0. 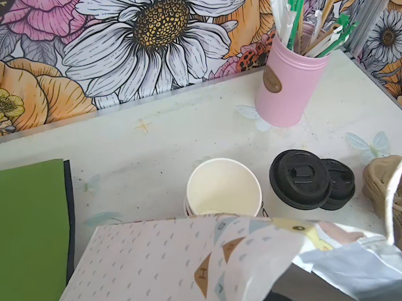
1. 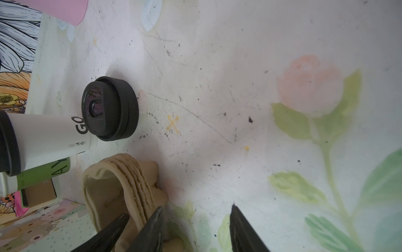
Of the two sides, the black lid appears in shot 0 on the right.
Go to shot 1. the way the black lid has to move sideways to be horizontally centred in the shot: right.
